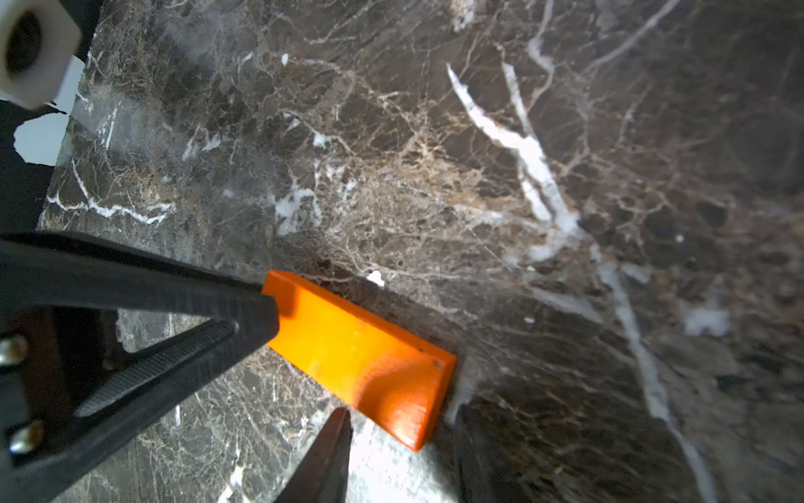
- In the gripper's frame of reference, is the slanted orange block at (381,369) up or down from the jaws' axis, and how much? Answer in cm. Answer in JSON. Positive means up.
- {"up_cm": 1.3}
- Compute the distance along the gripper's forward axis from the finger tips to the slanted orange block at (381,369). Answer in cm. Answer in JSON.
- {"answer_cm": 0.8}
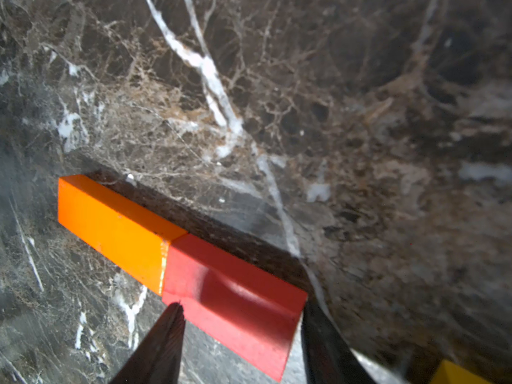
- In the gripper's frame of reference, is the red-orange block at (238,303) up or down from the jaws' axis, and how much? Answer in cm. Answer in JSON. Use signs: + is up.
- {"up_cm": 0.6}
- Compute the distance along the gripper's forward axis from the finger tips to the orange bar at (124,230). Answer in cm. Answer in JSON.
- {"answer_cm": 3.3}
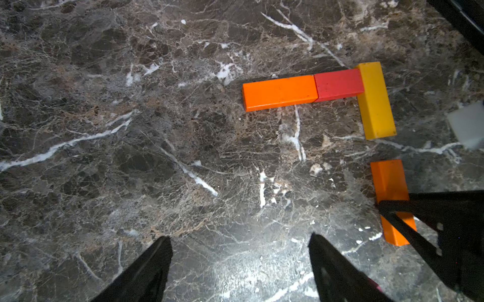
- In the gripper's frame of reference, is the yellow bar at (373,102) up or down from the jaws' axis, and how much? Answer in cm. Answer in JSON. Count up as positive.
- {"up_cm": 3.9}
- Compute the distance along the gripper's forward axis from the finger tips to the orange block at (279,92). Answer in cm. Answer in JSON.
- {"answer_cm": 14.6}
